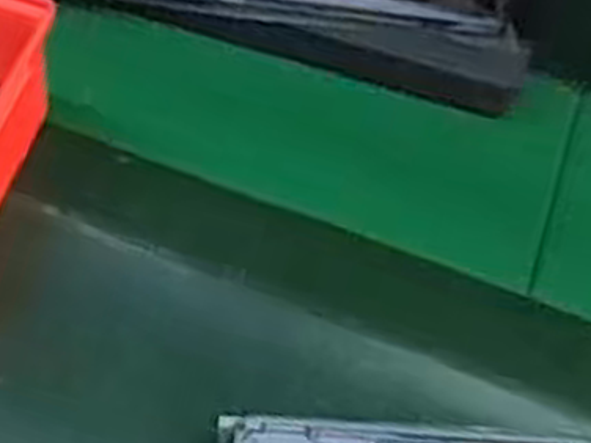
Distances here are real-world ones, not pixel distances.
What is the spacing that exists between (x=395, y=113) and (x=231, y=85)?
75 mm

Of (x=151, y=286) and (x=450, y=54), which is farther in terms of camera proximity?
(x=450, y=54)

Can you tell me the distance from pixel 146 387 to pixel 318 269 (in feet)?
0.29

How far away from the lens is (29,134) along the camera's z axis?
0.51 m

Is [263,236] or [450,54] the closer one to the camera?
[263,236]

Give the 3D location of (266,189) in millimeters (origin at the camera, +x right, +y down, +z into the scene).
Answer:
(-13, -14, 540)

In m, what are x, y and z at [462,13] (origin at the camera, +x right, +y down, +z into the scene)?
(0.075, -0.095, 0.575)

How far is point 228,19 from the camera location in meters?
0.57

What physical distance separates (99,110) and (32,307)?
10.0 centimetres

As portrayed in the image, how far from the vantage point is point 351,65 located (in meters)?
0.57

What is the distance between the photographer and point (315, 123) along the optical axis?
1.842 ft

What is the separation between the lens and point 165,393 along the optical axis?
46.7 centimetres

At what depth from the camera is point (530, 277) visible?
0.54 meters

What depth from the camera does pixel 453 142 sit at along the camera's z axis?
1.860ft

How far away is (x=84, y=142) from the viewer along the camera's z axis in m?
0.53

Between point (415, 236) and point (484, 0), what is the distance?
0.415 feet

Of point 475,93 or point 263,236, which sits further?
point 475,93

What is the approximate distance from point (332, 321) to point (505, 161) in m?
0.12

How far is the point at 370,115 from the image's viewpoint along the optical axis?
22.36 inches

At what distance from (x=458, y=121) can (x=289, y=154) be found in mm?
81

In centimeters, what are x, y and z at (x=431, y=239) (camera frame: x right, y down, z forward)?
(5.7, 0.7, 54.2)
